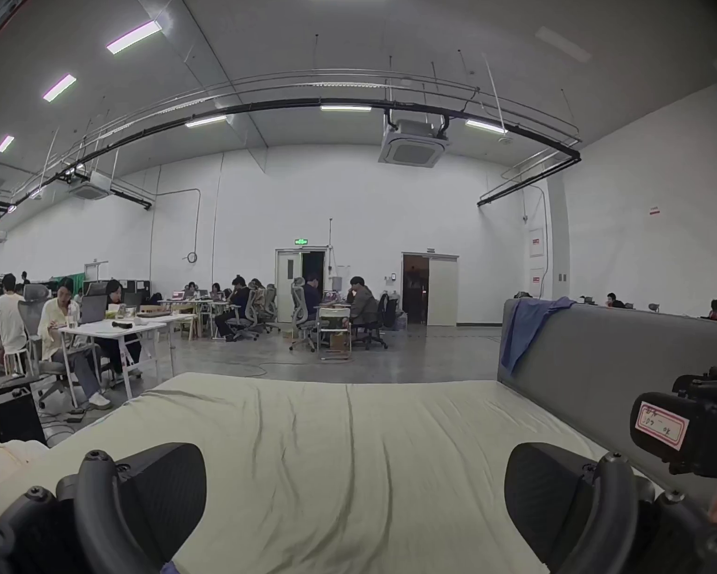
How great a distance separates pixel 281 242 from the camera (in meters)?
7.269

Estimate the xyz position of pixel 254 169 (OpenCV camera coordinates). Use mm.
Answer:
(-3087, -3633, 7228)

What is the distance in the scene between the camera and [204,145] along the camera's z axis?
650.6 cm

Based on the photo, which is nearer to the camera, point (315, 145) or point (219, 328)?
point (219, 328)

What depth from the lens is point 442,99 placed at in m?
4.620

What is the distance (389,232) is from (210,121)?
5637mm

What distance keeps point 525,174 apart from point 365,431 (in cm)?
907.8

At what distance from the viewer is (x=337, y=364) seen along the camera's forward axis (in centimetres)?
349.8

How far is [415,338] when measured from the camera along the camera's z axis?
561.0 cm

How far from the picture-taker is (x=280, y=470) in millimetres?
626

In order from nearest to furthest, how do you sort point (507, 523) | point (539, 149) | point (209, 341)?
point (507, 523) → point (209, 341) → point (539, 149)

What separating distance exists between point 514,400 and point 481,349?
389.9 centimetres

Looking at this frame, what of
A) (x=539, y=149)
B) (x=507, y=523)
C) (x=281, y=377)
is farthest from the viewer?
(x=539, y=149)

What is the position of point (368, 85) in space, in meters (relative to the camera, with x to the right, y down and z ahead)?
(0.160, -3.052, 3.294)

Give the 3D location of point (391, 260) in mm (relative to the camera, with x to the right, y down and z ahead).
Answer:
(928, -748, 7429)

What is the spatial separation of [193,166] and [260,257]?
4094 mm

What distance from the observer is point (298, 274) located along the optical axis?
7.304 meters

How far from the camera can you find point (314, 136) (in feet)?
22.525

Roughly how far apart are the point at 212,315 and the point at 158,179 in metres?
6.267

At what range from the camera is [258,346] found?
436.5cm

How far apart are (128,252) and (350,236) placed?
763.7cm

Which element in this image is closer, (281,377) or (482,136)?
(281,377)
